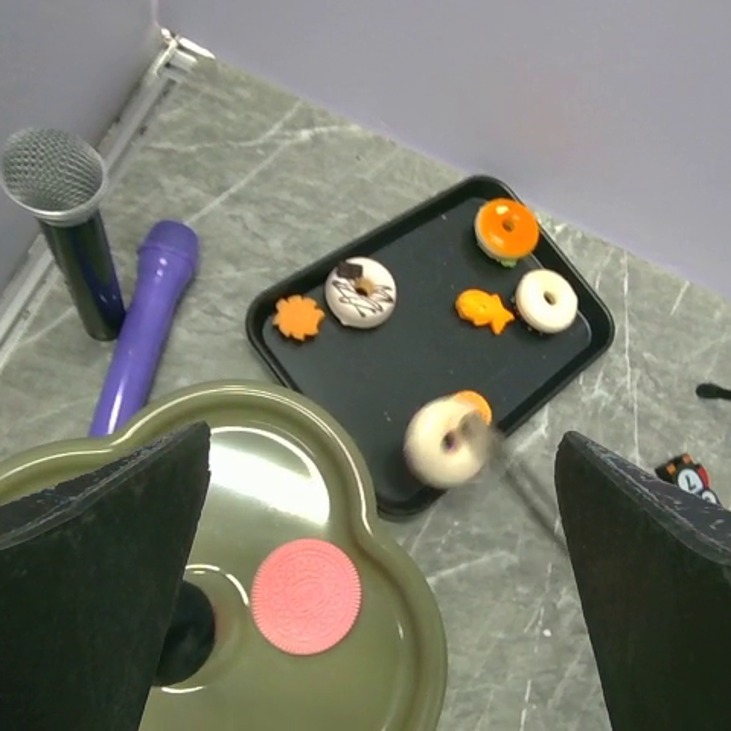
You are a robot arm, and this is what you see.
With the microphone located at <171, 247> as the reference, the white donut located at <361, 300> lies to the right in the picture.
Since the microphone located at <171, 247> won't move, the black tray located at <378, 373> must go to the left in the image to meet it.
Toward the microphone located at <171, 247>, the black tray located at <378, 373> must move in the image in this vertical direction: up.
